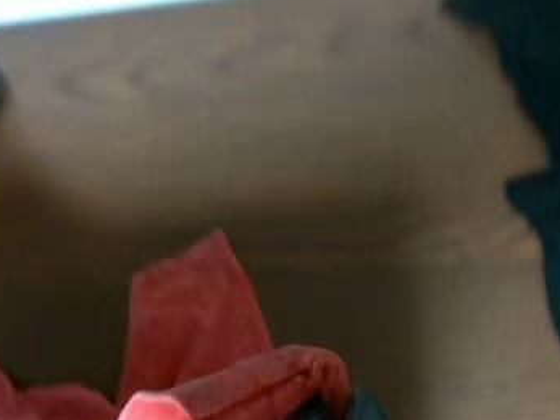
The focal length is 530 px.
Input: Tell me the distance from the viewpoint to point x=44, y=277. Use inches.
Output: About 23.6 in.
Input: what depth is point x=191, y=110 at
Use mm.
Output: Looks like 624 mm.
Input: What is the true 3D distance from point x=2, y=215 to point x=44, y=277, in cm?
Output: It's about 10.0 cm.
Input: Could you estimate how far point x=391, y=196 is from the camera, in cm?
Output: 53.1 cm or so.
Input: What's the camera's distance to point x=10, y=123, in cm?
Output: It's 68.0 cm away.
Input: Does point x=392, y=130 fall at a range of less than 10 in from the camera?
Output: No
